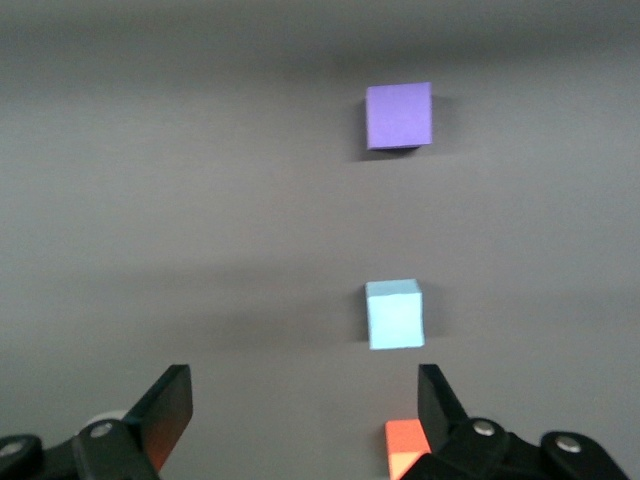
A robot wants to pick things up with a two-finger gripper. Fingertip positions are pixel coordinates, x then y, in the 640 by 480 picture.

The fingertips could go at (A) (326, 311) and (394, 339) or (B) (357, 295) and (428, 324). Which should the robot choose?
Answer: B

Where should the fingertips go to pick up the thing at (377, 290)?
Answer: [[358, 313], [426, 310]]

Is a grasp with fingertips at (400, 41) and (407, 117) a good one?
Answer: No

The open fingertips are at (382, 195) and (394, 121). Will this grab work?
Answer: No

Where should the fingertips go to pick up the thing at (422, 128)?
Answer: [[357, 122], [434, 117]]

